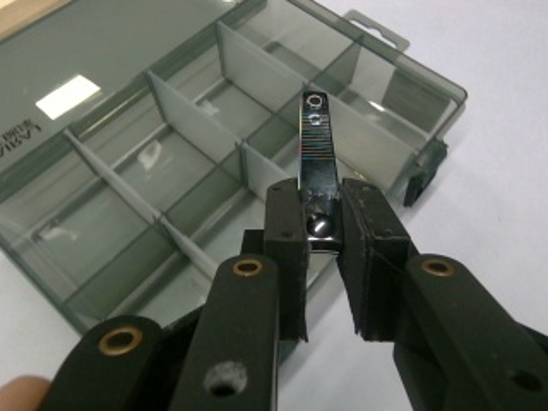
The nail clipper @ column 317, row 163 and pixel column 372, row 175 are 0.092 metres apart.
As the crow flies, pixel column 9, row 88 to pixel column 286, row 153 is 0.173 metres.
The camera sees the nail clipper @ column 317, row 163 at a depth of 0.118 metres.
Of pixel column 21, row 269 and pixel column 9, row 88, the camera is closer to pixel column 21, row 269.
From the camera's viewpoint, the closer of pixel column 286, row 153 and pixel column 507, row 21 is pixel column 286, row 153.
